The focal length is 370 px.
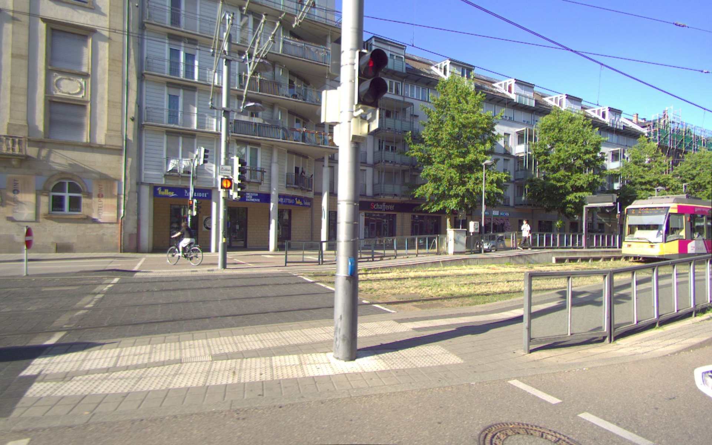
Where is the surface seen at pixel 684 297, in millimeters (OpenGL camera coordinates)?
(6614, -1417, -7426)

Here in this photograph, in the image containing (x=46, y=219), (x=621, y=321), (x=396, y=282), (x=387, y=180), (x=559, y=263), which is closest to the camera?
(x=621, y=321)

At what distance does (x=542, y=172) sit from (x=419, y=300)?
4210cm

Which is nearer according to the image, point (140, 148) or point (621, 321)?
point (621, 321)

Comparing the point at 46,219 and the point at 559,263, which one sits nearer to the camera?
the point at 559,263

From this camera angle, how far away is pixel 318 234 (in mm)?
30191

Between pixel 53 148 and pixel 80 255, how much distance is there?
5724 mm

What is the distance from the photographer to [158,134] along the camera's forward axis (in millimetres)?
21340

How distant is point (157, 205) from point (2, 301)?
19.3 m

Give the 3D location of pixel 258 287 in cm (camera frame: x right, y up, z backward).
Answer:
(-247, -146, -897)

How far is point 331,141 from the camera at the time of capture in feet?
13.7

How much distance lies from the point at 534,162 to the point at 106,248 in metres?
42.3

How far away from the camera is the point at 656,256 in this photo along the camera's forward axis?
18307 mm

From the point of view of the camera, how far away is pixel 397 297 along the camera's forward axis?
7.94 meters

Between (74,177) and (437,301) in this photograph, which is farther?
(74,177)

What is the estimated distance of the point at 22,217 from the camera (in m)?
18.3

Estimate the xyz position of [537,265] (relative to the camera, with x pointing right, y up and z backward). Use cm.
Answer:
(781, -170, -1593)

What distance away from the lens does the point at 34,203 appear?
18553 millimetres

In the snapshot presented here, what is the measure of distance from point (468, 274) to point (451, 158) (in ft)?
54.3

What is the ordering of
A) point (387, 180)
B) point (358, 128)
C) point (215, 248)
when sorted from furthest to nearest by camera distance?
point (387, 180), point (215, 248), point (358, 128)

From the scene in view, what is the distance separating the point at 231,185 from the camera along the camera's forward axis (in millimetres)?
12482

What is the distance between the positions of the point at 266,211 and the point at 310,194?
3.62 m

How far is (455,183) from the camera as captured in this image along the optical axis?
90.8ft
